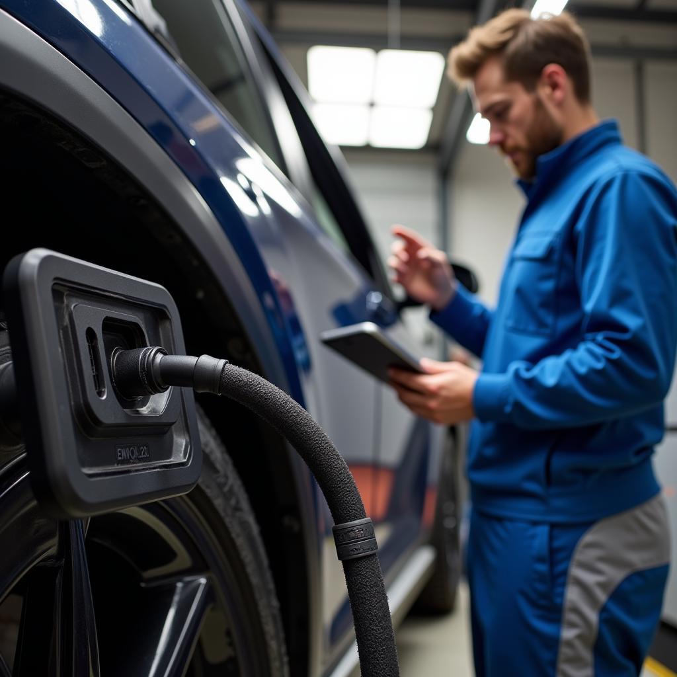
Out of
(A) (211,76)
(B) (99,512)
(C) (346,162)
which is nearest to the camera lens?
(B) (99,512)

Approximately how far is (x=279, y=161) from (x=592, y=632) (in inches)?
35.0

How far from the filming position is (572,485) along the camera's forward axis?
101cm

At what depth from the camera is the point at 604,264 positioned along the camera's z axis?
0.95m

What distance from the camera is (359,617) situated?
402 mm

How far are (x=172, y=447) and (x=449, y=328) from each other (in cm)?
113

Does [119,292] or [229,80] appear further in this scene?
[229,80]

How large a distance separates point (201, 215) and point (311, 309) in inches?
12.2

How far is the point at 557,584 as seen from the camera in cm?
100

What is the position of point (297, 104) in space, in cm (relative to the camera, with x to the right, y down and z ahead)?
(-9, -49, 134)

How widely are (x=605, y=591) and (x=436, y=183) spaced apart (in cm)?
592

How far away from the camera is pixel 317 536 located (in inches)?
29.6

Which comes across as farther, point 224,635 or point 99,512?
point 224,635

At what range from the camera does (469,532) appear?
3.95 feet

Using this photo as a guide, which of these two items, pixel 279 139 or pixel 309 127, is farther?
pixel 309 127

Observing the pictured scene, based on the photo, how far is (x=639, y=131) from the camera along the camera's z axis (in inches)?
224

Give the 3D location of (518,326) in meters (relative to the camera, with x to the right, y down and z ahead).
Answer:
(0.31, -0.02, 1.10)

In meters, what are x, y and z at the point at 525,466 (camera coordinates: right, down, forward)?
(0.31, 0.21, 1.05)

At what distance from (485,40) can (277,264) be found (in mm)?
769

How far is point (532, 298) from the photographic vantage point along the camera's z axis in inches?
42.6

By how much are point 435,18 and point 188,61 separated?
4557 mm

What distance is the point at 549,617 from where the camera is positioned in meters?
1.00

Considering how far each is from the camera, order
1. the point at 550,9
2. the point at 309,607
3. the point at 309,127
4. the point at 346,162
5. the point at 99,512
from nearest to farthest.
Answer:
the point at 99,512 < the point at 309,607 < the point at 309,127 < the point at 550,9 < the point at 346,162
